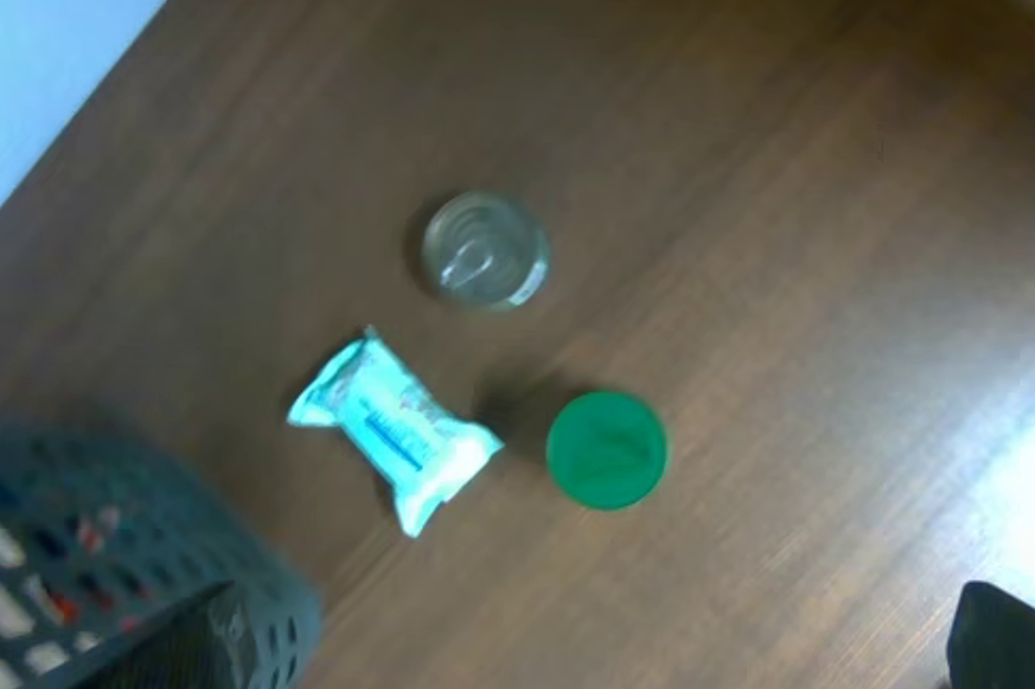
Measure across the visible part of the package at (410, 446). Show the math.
Actual size ≈ 12.3 cm
Endpoints: (326, 367), (458, 492)
Apparent size = √((458 - 326)² + (492 - 367)²) = 182 px
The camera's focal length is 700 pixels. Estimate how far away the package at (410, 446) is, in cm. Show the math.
Depth = focal length × actual size / apparent size = 700 × 12.3 / 182 = 47.3 cm
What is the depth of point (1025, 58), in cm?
44.2
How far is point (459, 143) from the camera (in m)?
0.486
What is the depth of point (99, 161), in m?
0.521
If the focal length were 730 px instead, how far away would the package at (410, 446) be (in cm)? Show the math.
Depth = focal length × actual size / apparent size = 730 × 12.3 / 182 = 49.3 cm
